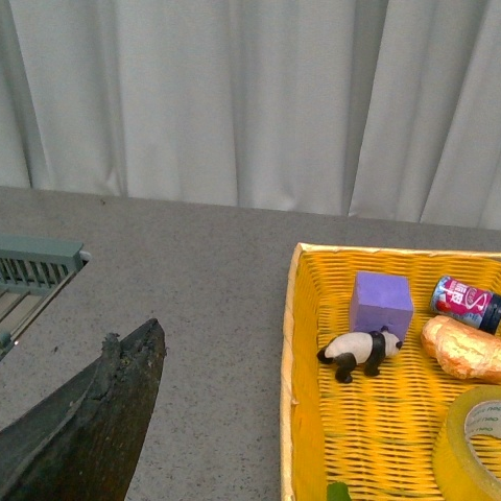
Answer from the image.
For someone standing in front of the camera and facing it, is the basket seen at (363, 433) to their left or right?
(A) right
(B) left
(B) left

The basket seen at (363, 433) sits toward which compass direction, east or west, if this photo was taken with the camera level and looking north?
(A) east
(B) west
(A) east

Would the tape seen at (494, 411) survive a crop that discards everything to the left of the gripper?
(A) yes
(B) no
(A) yes

